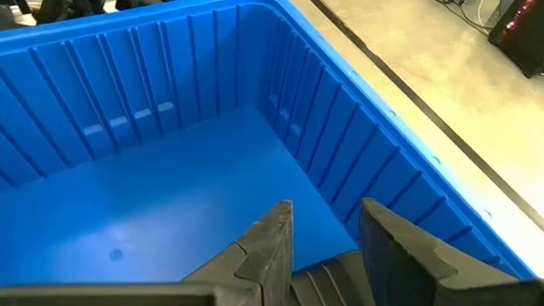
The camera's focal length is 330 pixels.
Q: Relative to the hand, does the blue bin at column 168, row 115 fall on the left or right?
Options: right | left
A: left
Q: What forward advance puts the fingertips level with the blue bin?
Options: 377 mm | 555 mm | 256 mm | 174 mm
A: 377 mm
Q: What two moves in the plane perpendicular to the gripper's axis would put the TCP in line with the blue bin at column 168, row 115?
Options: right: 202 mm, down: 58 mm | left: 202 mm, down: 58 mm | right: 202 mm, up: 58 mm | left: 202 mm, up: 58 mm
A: left: 202 mm, down: 58 mm
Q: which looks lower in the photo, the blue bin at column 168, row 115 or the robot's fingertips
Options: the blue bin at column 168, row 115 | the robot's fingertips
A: the robot's fingertips
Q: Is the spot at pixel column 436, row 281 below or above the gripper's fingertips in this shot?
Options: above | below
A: below
